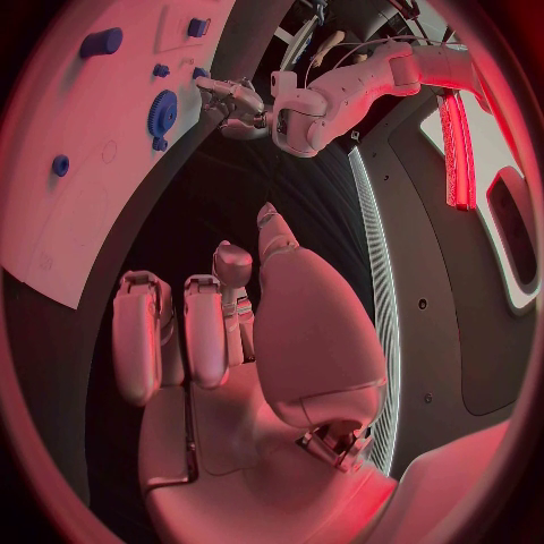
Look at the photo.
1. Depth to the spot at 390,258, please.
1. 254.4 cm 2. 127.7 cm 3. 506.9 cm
2
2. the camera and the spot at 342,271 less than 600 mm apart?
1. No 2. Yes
1
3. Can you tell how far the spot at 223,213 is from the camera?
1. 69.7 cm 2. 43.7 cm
1
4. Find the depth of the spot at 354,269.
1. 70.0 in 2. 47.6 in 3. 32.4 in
2
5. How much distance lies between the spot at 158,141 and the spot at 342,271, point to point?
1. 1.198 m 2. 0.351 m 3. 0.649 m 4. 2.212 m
1
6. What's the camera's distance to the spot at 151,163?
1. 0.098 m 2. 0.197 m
2
